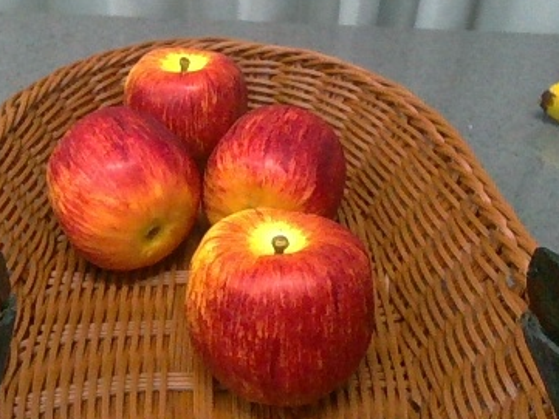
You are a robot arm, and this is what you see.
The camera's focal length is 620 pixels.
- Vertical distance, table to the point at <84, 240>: 0.039 metres
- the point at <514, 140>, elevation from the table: 0.000 metres
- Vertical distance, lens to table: 0.217 metres
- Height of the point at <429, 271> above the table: 0.029 metres
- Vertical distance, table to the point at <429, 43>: 0.000 metres
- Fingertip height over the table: 0.151 metres
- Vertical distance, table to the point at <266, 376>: 0.044 metres
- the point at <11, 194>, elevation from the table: 0.042 metres
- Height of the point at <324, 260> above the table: 0.077 metres
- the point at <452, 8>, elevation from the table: 0.019 metres
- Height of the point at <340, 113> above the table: 0.044 metres
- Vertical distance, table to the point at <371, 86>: 0.064 metres
